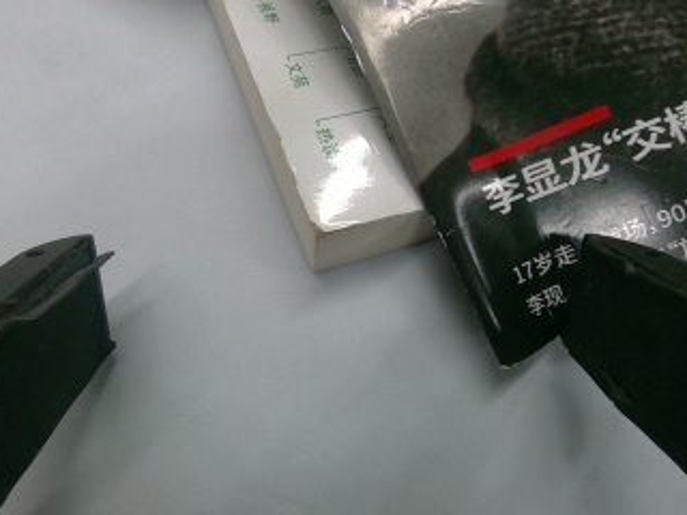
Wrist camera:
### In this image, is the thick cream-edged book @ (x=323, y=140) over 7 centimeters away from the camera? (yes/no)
Yes.

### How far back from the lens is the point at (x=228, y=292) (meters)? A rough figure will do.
About 0.10 meters.

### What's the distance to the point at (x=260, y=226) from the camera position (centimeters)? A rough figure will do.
About 11 centimeters.

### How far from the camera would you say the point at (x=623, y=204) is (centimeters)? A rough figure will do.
About 10 centimeters.

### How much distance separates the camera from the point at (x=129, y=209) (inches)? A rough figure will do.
About 4 inches.

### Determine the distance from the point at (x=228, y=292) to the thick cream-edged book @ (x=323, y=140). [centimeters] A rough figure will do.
About 4 centimeters.

